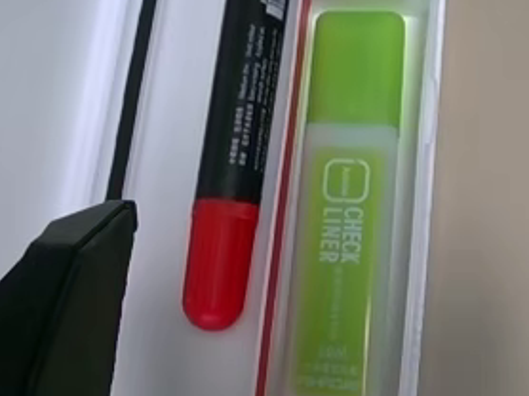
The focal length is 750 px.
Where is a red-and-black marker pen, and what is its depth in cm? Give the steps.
Pixel: (236, 115)
Endpoints: (210, 110), (270, 118)
Span in pixels = sqrt((270 - 210)**2 + (118 - 110)**2) = 61 px
True span ~ 1.6 cm
Depth = focal length * true span / span in pixels = 750 * 1.6 / 61 = 19.7 cm
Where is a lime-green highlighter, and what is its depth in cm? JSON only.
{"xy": [345, 217], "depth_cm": 19.1}
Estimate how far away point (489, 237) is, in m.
0.198
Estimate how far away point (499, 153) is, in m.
0.203
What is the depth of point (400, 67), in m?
0.204
